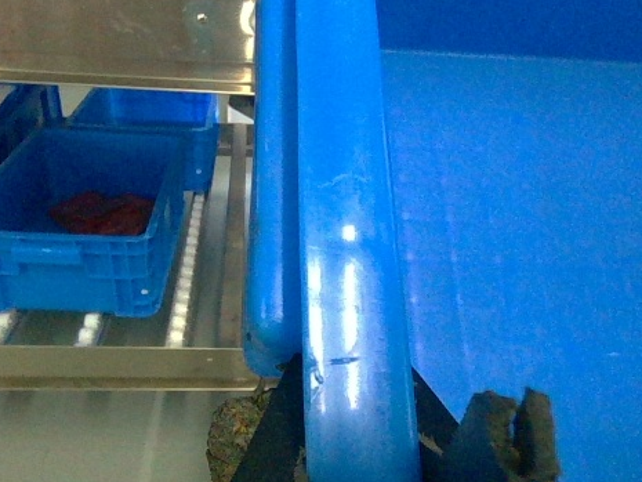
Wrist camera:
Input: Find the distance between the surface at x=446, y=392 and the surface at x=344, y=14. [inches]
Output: 6.4 inches.
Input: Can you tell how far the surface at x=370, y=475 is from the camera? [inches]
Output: 2.6 inches.
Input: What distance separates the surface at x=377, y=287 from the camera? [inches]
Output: 3.2 inches.
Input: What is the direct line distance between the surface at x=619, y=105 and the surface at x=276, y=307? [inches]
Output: 11.5 inches.
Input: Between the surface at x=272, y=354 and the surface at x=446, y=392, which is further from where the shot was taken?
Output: The surface at x=446, y=392.
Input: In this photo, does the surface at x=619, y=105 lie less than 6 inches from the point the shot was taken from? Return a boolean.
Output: False
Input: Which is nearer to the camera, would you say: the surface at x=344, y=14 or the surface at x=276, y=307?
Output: The surface at x=276, y=307.
